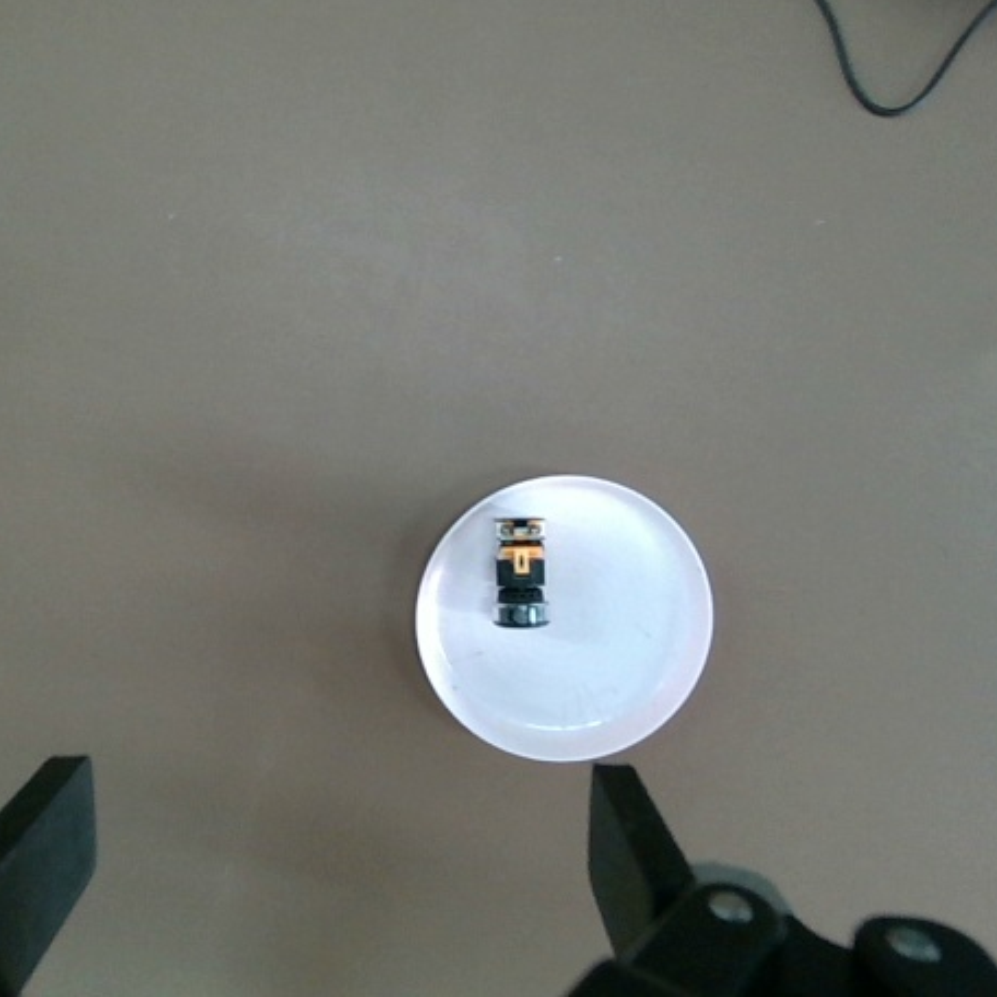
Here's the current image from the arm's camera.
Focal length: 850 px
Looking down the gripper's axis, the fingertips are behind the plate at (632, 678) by 0.371 meters.
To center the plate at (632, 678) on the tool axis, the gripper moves 0.162 meters right and 0.116 meters down.
